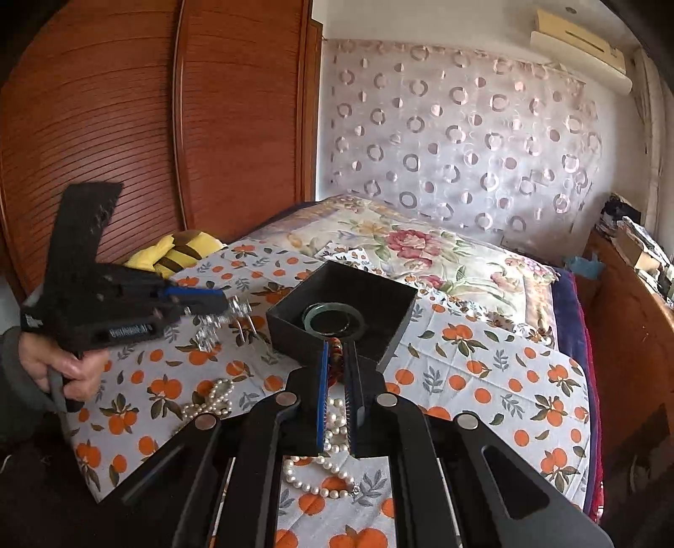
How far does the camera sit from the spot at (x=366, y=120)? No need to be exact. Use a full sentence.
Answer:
The camera sees the spot at (x=366, y=120) at a depth of 184 cm.
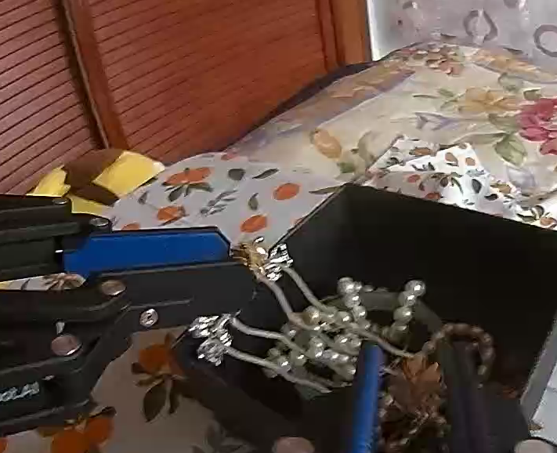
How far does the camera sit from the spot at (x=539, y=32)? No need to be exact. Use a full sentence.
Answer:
The camera sees the spot at (x=539, y=32) at a depth of 167 cm.
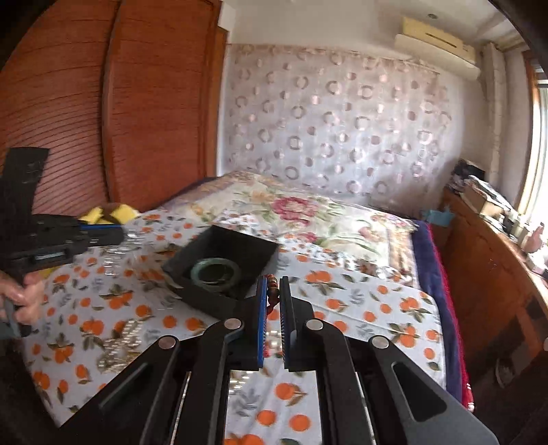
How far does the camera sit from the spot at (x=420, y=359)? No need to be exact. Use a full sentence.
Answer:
The camera sees the spot at (x=420, y=359) at a depth of 20 cm.
